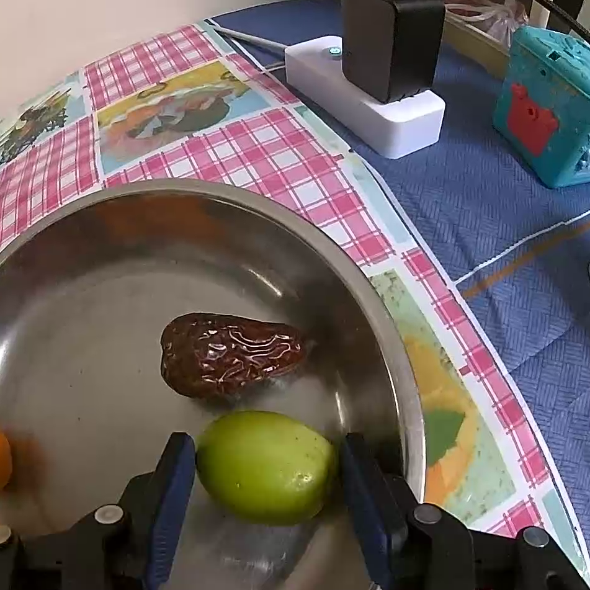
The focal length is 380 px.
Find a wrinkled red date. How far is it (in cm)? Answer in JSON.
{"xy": [231, 353], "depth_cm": 13.6}
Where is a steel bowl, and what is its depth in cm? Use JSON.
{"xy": [29, 290], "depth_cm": 17.5}
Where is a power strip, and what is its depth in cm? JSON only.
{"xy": [363, 99], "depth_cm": 17.7}
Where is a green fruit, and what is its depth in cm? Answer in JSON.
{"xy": [268, 467], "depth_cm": 10.9}
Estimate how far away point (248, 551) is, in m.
0.134
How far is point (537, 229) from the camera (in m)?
0.160
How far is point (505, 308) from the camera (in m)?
0.150
